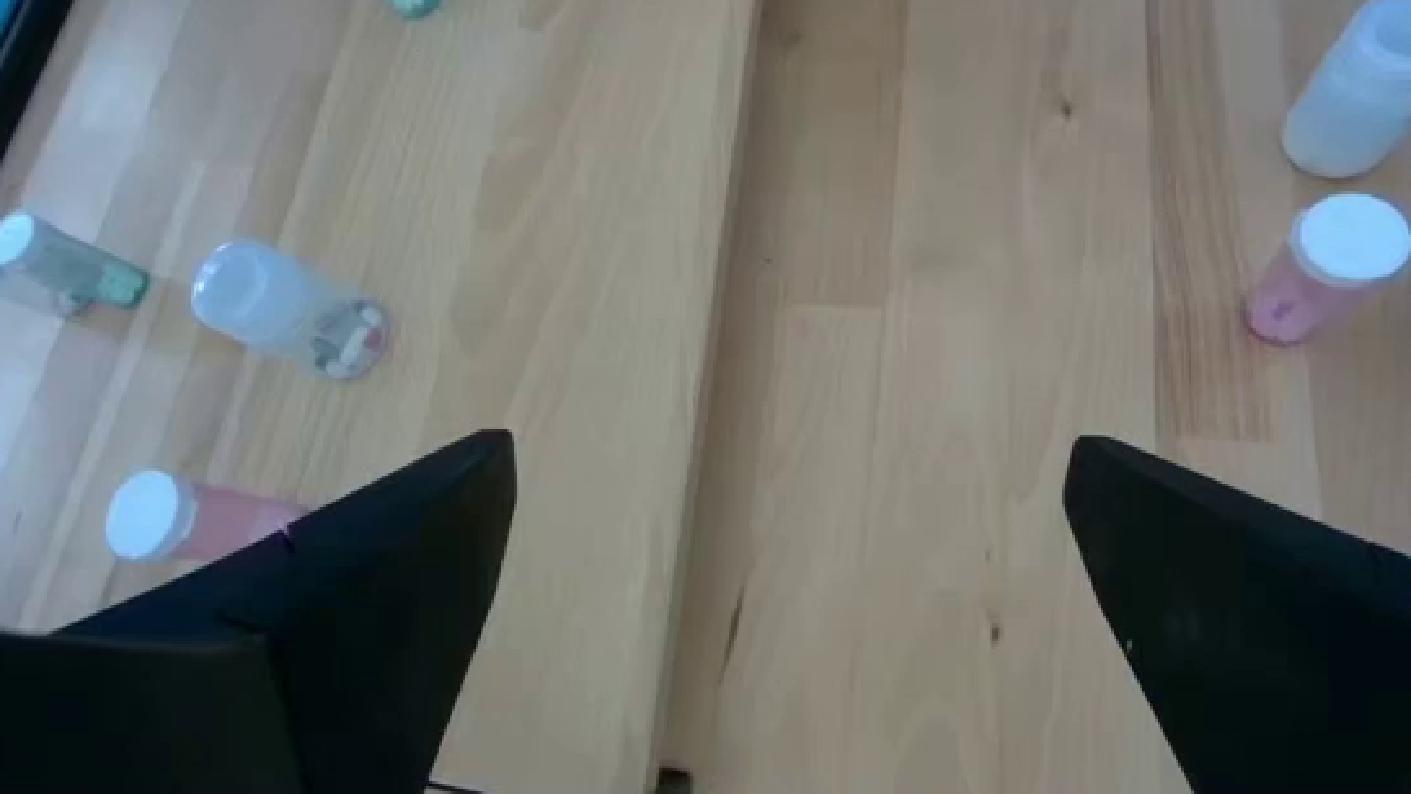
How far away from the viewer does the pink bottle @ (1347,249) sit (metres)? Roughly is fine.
0.23 m, roughly.

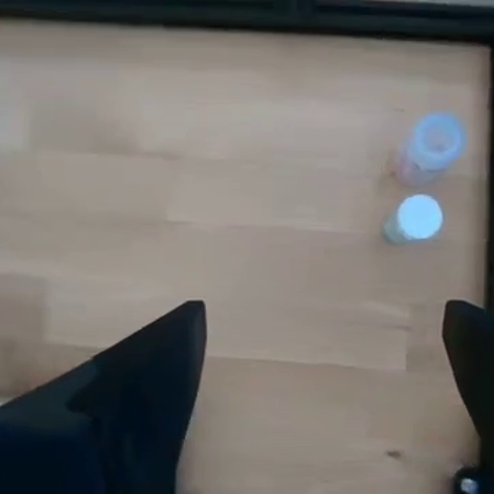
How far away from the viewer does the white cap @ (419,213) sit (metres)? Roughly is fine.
0.26 m, roughly.

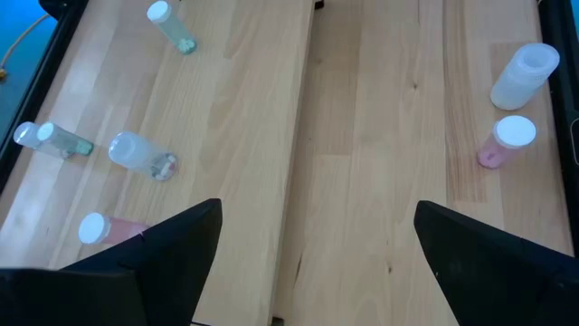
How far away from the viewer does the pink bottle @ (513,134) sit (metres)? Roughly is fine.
0.23 m, roughly.

